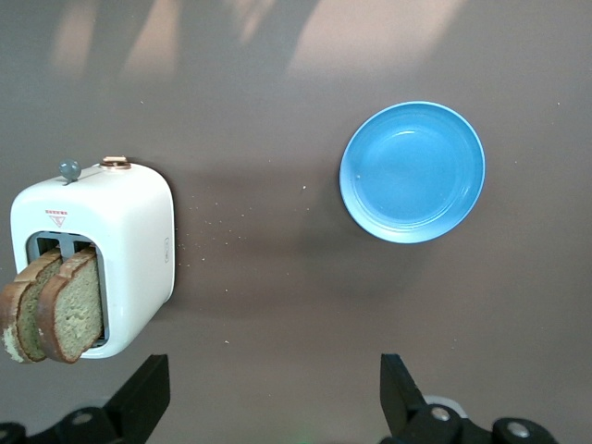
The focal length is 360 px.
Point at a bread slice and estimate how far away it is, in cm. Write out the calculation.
Position in the image: (19, 296)
Opposite edges: (16, 359), (34, 261)
Apparent size = sqrt((34 - 16)^2 + (359 - 261)^2) = 100 px
Real size: about 10.1 cm
Distance from the camera = focal length * real size / apparent size = 360 * 10.1 / 100 = 36.4 cm
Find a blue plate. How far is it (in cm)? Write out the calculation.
Position in the image: (412, 175)
Opposite edges: (340, 172), (484, 172)
Apparent size = 484 - 340 = 144 px
Real size: about 19.8 cm
Distance from the camera = focal length * real size / apparent size = 360 * 19.8 / 144 = 49.5 cm
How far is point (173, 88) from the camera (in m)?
0.497
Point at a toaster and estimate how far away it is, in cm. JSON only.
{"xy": [116, 208], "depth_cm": 39.7}
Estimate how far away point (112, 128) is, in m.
0.516
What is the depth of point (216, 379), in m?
0.649
